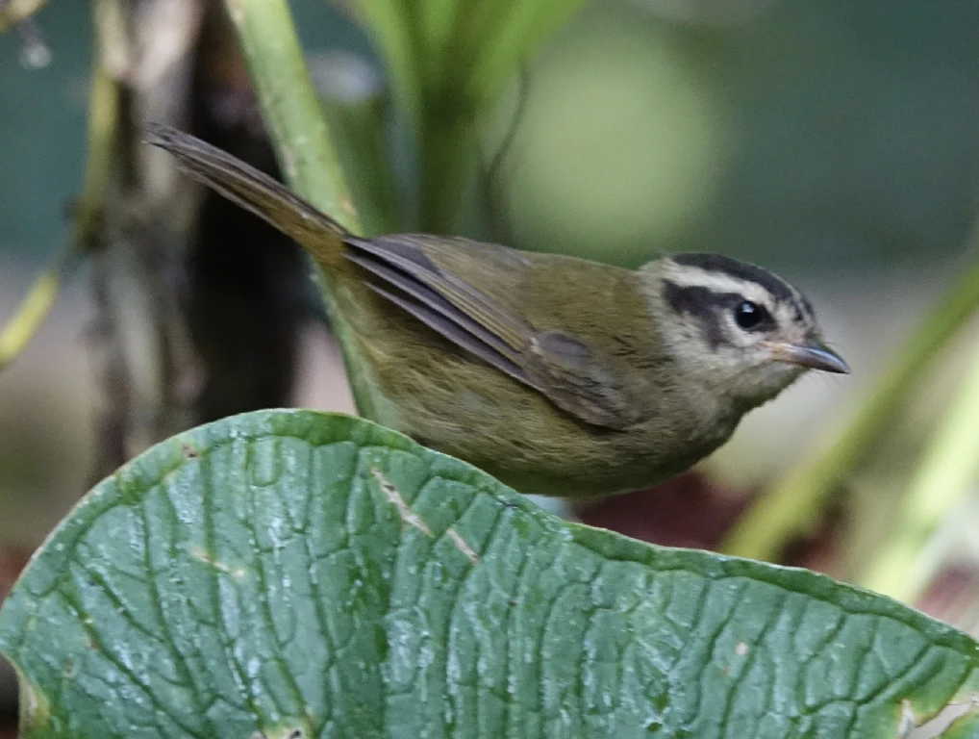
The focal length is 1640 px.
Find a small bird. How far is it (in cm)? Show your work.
Pixel: (542, 345)
Endpoints: (146, 140), (846, 369)
Size in pixels = sqrt((846 - 146)**2 + (369 - 140)**2) = 737 px
True size ~ 12.6 cm
Distance = focal length * true size / size in pixels = 1640 * 12.6 / 737 = 28.0 cm
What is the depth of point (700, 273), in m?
0.289
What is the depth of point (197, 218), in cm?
31.2
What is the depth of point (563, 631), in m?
0.215
